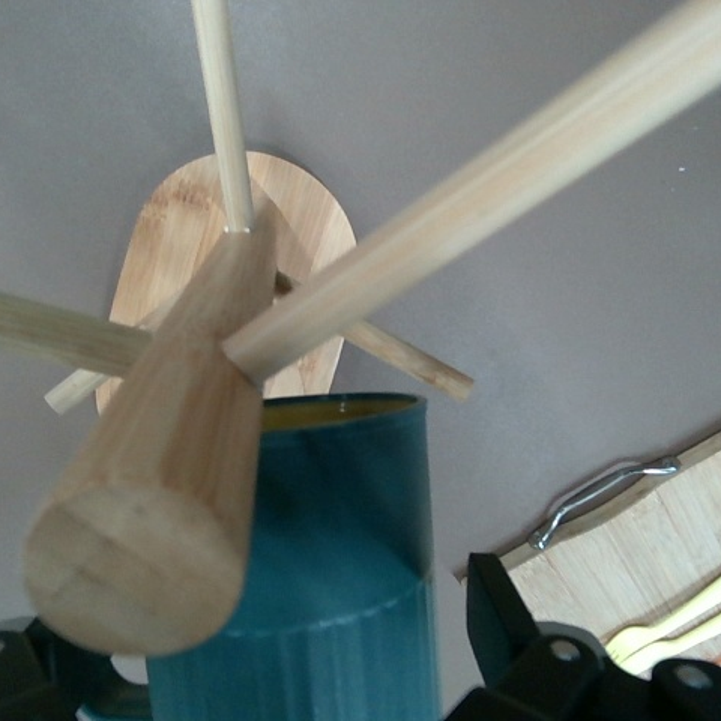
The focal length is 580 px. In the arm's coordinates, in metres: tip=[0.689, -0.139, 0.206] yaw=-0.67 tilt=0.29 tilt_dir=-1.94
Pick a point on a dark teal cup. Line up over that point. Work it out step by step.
Dark teal cup: at (326, 639)
Spot straight below the gripper: (286, 347)
Offset right in the image ≈ 0.005 m
Offset up in the image ≈ 0.022 m (measured in the arm's xy plane; from this camera angle, the point appears below the landing spot)
Image right, in the arm's axes = (cos(yaw), sin(yaw)) = (cos(-0.67), sin(-0.67)) = (0.784, -0.621)
Image up, in the arm's axes = (-sin(yaw), cos(yaw)) = (0.621, 0.784)
Move = offset right × image right + offset up × image up = 0.005 × (0.784, -0.621) + 0.022 × (0.621, 0.784) = (0.018, 0.014) m
Goal = tip + move = (0.689, -0.139) + (0.018, 0.014) = (0.707, -0.125) m
Length of the move = √(0.018² + 0.014²) = 0.023 m
Already lined up (within 0.02 m)? 0.023 ≥ 0.02, so no
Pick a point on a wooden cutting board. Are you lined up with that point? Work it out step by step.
Wooden cutting board: at (631, 559)
Spot straight below the gripper: (286, 347)
Offset right in the image ≈ 0.245 m
Offset up in the image ≈ -0.171 m
Image right, in the arm's axes = (cos(yaw), sin(yaw)) = (cos(-0.67), sin(-0.67)) = (0.784, -0.621)
Image up, in the arm's axes = (-sin(yaw), cos(yaw)) = (0.621, 0.784)
Move = offset right × image right + offset up × image up = 0.245 × (0.784, -0.621) + (-0.171) × (0.621, 0.784) = (0.086, -0.286) m
Goal = tip + move = (0.689, -0.139) + (0.086, -0.286) = (0.775, -0.425) m
Length of the move = √(0.086² + (-0.286)²) = 0.299 m
Lined up (within 0.02 m)? 0.299 ≥ 0.02, so no
